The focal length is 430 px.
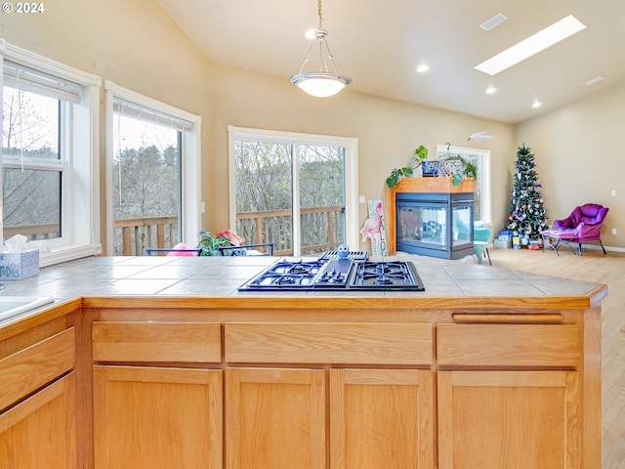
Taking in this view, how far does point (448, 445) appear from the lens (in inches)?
56.7

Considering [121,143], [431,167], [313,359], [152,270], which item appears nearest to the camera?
[313,359]

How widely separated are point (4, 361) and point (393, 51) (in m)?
4.64

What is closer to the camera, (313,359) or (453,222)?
(313,359)

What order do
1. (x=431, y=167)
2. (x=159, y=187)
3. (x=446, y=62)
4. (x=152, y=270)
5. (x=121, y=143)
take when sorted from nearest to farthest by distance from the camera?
1. (x=152, y=270)
2. (x=121, y=143)
3. (x=159, y=187)
4. (x=446, y=62)
5. (x=431, y=167)

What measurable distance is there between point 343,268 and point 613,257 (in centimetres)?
787

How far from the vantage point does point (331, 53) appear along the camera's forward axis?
15.3ft

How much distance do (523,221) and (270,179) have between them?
617 centimetres

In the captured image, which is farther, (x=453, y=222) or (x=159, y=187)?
(x=453, y=222)

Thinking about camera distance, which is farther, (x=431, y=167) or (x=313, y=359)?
(x=431, y=167)

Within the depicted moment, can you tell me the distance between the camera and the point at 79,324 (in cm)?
150

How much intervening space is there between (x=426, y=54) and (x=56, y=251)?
4.32 m

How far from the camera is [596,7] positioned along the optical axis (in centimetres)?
457

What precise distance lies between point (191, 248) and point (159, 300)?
232 centimetres

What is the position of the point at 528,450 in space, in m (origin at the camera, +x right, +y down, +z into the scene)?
(0.71, 0.71, 1.43)

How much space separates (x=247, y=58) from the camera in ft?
14.9

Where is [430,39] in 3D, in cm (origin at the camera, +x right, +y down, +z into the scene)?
(124, -206, 458)

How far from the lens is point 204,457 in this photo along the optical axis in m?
1.50

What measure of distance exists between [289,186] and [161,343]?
3996 mm

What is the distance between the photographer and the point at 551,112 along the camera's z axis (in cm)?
887

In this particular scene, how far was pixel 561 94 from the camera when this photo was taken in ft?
25.3

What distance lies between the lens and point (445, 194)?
6.06 metres

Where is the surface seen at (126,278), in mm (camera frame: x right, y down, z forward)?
(-773, 185, 1799)
